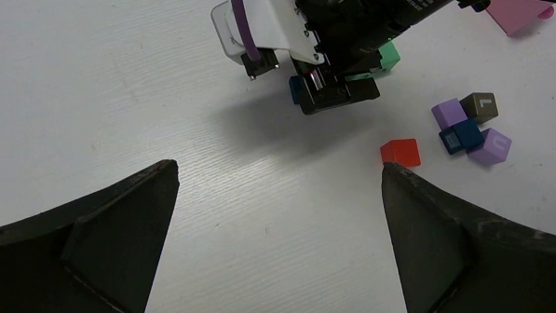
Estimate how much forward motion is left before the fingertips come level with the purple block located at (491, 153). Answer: Looks like 6.1 inches.
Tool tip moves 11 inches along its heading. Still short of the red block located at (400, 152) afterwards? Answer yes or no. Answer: No
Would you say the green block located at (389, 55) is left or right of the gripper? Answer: Going by the photo, right.
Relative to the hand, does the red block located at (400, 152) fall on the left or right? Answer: I'd say right.
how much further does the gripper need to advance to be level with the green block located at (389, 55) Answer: Looks like 9.8 inches.
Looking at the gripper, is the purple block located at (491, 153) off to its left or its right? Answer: Right!
